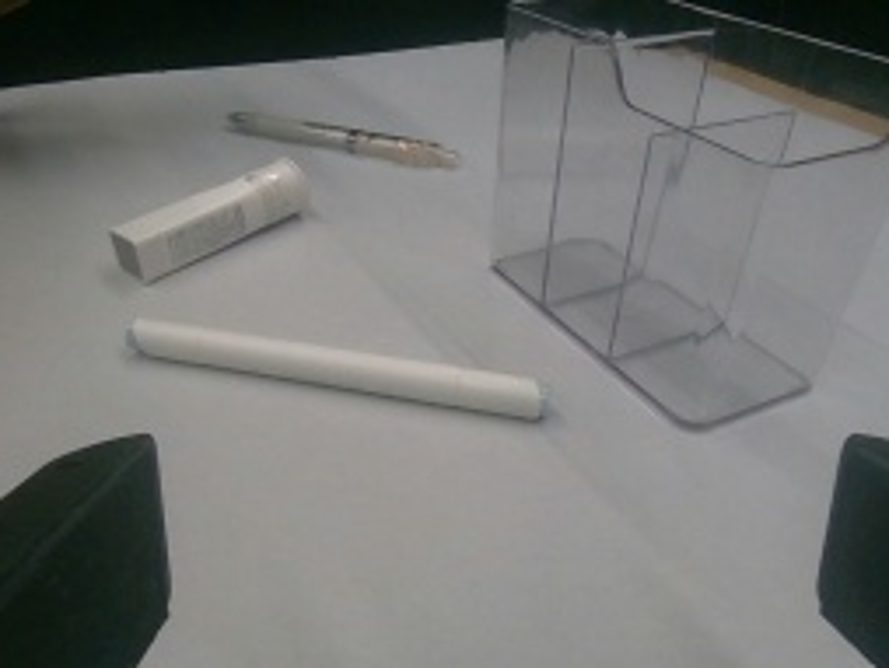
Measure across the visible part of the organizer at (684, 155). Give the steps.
Actual size ≈ 12.7 cm
Edges: (502, 163), (863, 263)
Size in the image = √((863 − 502)² + (263 − 163)²) = 375 px
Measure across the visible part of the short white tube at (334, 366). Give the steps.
Actual size ≈ 14.3 cm
Edges: (130, 332), (544, 401)
Size in the image = √((544 − 130)² + (401 − 332)²) = 420 px
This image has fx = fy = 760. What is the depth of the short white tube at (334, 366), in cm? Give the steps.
Distance from the camera = focal length × actual size ÷ size in the image = 760 × 14.3 ÷ 420 = 25.9 cm
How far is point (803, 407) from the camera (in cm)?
25.3
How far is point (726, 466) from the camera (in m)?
0.23
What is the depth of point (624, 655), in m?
0.18
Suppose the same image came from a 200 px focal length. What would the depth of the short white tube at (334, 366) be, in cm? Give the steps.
Distance from the camera = focal length × actual size ÷ size in the image = 200 × 14.3 ÷ 420 = 6.8 cm
